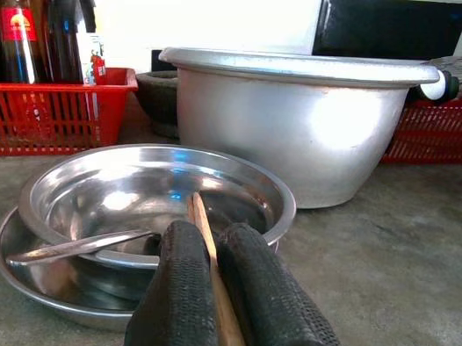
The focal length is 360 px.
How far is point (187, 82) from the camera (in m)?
0.300
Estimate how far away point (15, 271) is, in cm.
17.8
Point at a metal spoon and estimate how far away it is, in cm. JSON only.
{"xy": [45, 255], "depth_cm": 15.9}
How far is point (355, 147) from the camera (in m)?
0.273
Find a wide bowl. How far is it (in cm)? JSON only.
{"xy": [113, 189], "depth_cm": 25.4}
